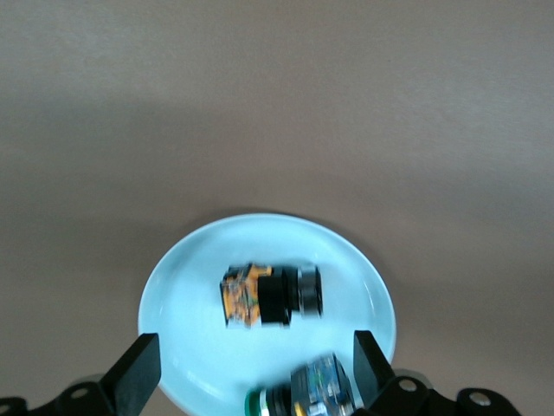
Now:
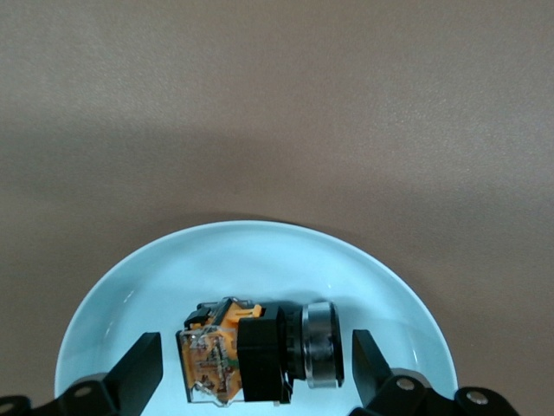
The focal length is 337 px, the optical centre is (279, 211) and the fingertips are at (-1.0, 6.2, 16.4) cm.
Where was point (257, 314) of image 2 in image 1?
[269, 273]
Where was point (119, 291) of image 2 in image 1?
[177, 259]
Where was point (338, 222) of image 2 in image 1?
[323, 213]
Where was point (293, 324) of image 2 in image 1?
[292, 279]
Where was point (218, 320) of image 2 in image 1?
[245, 276]
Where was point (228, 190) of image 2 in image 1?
[249, 191]
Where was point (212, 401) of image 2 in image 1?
[241, 327]
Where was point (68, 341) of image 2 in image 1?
[146, 292]
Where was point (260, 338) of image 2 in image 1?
[271, 286]
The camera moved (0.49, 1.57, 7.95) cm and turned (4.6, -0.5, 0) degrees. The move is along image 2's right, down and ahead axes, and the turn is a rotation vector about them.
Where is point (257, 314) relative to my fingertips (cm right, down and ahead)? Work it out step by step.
Match in image 1: (269, 273)
Lens distortion: small
Without the rotation = (269, 273) rotated by (-4.6, 0.5, 0) degrees = (272, 301)
Disparity in x = 272 - 257 = 15 px
Pixels from centre = 272 - 279 = -7 px
Depth = (focal length × move right - pixels from centre × move ahead) / disparity = (337 × 0.49 - (-7) × 7.95) / 15 = (165.13 - (-55.65)) / 15 = 220.78 / 15 = 14.7 cm
Right of the camera = (x - centre x) × depth / focal length = (257 - 279) × 14.7 / 337 = -1.0 cm
Down from the camera = (y - centre y) × depth / focal length = (314 - 211) × 14.7 / 337 = 4.5 cm
From the fingertips = (right, down, depth) - fingertips = (-1.0, 4.5, 14.7) - (-1.0, 6.2, 16.4) = (0.0, -1.7, -1.7) cm
Between the fingers? no
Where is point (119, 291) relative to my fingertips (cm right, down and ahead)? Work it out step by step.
Match in image 1: (177, 259)
Lens distortion: small
Without the rotation = (177, 259) rotated by (-4.6, 0.5, 0) degrees = (179, 287)
Disparity in x = 179 - 119 = 60 px
Pixels from centre = 179 - 279 = -100 px
Depth = (focal length × move right - pixels from centre × move ahead) / disparity = (337 × 0.49 - (-100) × 7.95) / 60 = (165.13 - (-795)) / 60 = 960.13 / 60 = 16.0 cm
Right of the camera = (x - centre x) × depth / focal length = (119 - 279) × 16.0 / 337 = -7.6 cm
Down from the camera = (y - centre y) × depth / focal length = (291 - 211) × 16.0 / 337 = 3.8 cm
From the fingertips = (right, down, depth) - fingertips = (-7.6, 3.8, 16.0) - (-1.0, 6.2, 16.4) = (-6.6, -2.4, -0.4) cm
Between the fingers? no
